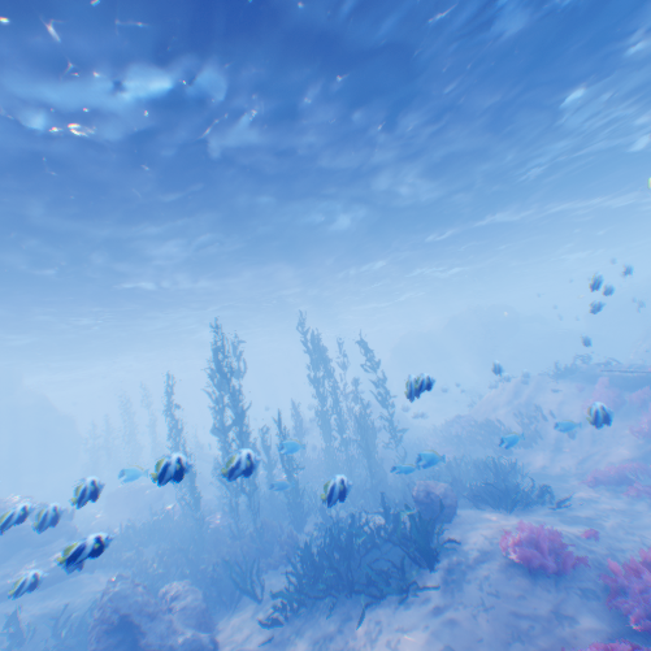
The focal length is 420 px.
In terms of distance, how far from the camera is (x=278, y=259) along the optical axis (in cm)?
2330

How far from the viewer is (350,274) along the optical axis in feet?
100

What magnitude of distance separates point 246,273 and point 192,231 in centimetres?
748

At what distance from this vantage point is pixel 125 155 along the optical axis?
11.4 m

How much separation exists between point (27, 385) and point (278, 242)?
46877 millimetres

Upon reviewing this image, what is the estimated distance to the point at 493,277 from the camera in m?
46.1

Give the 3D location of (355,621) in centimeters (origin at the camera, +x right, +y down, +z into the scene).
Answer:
(62, 606, 859)

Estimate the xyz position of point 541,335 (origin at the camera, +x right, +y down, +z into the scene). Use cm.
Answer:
(2099, 98, 4011)

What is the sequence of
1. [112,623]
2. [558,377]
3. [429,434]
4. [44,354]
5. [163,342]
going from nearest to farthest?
1. [112,623]
2. [558,377]
3. [429,434]
4. [44,354]
5. [163,342]

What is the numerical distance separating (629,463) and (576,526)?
5.78 metres

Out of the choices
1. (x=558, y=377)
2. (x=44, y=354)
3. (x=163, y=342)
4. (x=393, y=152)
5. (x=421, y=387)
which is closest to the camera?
(x=421, y=387)

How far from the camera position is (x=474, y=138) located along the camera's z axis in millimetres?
14495

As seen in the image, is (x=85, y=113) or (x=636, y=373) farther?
(x=636, y=373)

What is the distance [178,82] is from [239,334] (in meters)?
39.4

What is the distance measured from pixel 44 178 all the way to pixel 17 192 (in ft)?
3.76

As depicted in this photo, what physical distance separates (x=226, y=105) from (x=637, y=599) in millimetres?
13350

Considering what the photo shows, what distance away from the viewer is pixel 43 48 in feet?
25.6

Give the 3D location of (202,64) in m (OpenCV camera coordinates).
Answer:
(-2.64, -5.61, 8.89)

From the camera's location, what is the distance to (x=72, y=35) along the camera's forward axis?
25.1ft

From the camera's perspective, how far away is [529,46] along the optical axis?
34.2ft

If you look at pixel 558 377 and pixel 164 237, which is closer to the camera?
pixel 164 237

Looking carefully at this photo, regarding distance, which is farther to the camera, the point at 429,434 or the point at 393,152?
the point at 429,434

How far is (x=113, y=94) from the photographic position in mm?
9206
